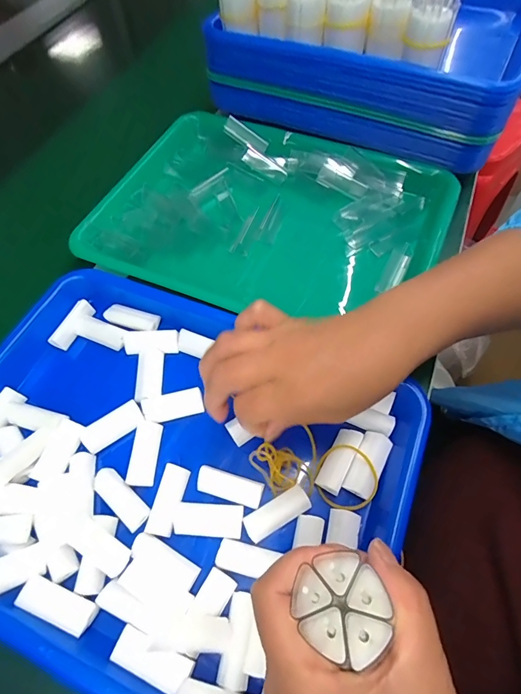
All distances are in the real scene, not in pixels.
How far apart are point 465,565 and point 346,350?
0.17 metres

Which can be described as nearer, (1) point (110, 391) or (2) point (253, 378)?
(2) point (253, 378)

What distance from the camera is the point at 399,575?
6.69 inches

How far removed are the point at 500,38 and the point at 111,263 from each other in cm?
49.1

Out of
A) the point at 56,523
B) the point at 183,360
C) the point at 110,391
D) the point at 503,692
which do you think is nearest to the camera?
the point at 503,692

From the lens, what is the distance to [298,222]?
0.40 meters

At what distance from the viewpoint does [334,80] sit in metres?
0.38

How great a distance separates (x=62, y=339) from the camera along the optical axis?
0.34 m

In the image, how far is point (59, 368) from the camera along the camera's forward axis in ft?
1.13

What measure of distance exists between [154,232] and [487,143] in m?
0.34

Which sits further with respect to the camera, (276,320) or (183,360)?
(183,360)

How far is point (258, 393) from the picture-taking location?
9.19 inches

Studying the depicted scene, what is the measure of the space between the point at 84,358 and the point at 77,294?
0.192ft

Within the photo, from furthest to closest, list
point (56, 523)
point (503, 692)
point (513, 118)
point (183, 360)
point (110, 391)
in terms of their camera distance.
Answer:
1. point (513, 118)
2. point (110, 391)
3. point (183, 360)
4. point (56, 523)
5. point (503, 692)

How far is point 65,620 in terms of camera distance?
0.750 feet

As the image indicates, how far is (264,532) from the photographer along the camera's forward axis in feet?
0.84

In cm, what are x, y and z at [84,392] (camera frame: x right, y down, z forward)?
(-16.2, 4.2, 35.3)

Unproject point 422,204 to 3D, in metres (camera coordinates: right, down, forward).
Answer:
(0.179, -0.158, 0.424)

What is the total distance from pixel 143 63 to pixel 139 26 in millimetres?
117

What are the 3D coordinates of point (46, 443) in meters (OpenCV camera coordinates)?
(-0.158, 0.071, 0.282)

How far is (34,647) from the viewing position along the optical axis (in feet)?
0.70

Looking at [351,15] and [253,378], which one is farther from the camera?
[351,15]

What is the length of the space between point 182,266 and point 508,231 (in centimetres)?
27.0
